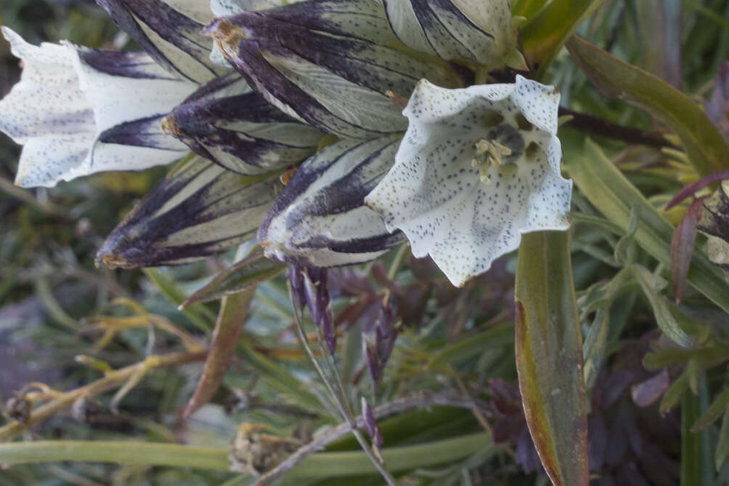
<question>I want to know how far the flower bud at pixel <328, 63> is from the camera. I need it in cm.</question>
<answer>15.3 cm.</answer>
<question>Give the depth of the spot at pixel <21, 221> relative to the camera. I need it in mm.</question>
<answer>392 mm.</answer>
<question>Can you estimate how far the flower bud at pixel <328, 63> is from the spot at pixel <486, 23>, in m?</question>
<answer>0.024 m.</answer>
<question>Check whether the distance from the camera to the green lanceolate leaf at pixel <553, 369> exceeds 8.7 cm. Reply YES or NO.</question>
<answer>YES.</answer>
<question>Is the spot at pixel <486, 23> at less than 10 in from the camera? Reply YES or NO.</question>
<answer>YES.</answer>
